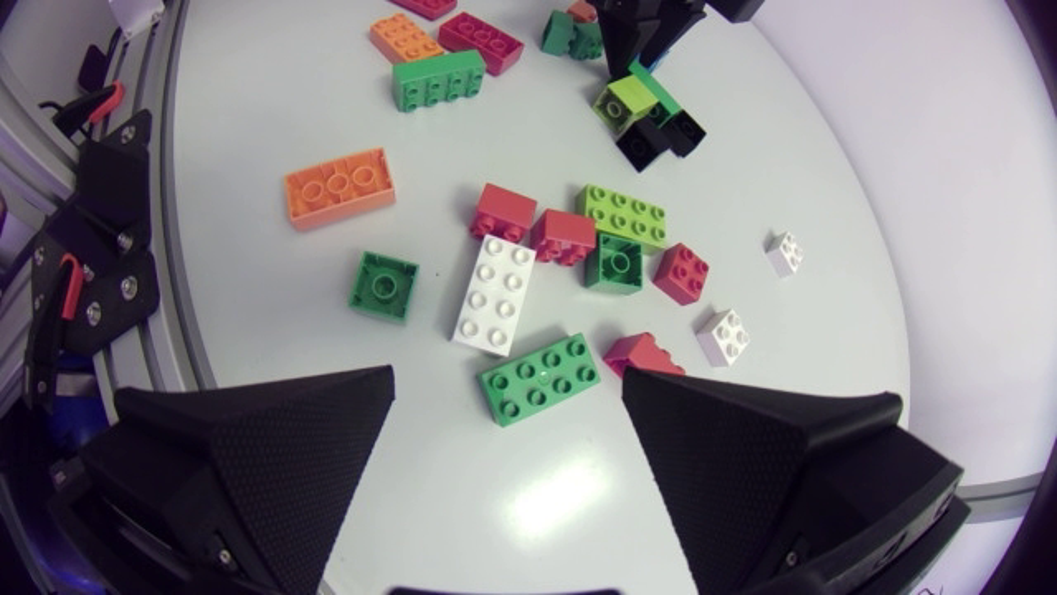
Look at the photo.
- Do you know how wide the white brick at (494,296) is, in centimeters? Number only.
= 3.2
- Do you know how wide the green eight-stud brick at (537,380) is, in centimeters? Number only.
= 3.1
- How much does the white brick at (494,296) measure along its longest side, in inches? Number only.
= 2.5
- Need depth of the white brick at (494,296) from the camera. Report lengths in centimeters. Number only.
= 20.4
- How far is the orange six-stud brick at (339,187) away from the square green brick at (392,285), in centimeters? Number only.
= 7.0
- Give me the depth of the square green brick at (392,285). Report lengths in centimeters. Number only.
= 19.7
